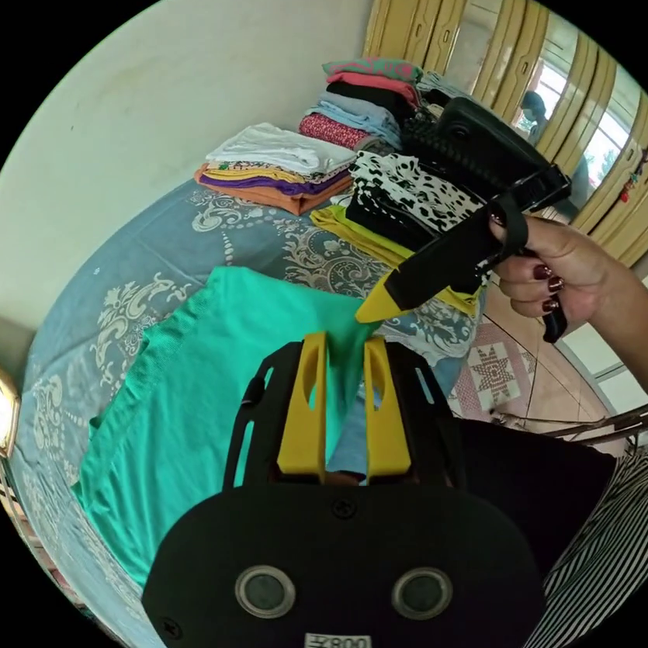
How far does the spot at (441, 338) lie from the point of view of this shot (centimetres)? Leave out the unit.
39

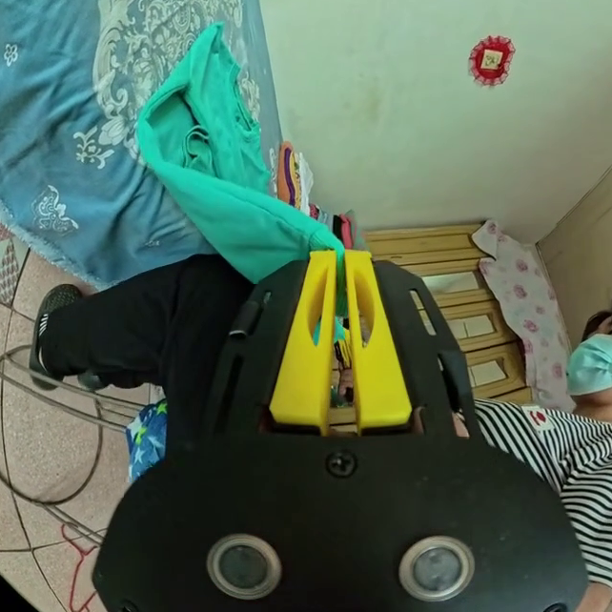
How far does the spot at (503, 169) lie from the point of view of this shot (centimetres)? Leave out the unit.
168

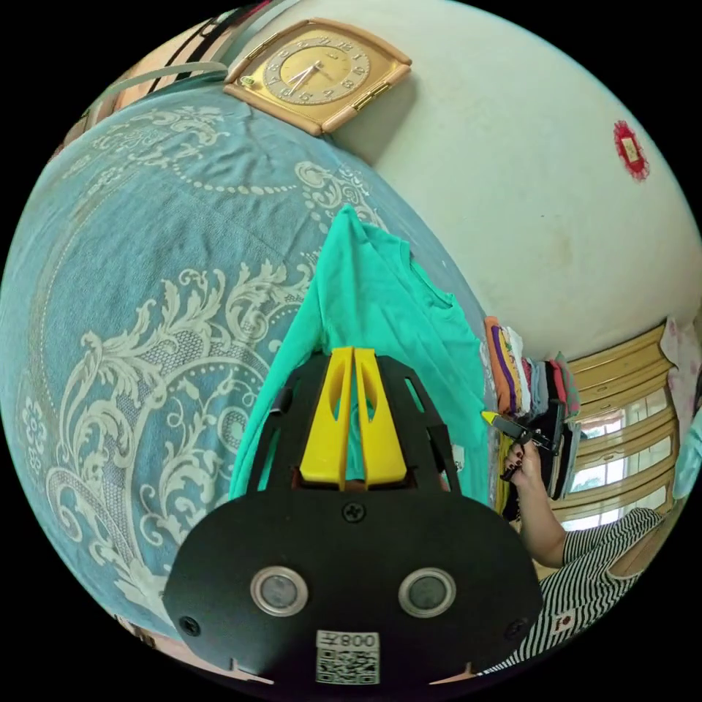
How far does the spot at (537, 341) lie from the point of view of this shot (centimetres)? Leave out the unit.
124

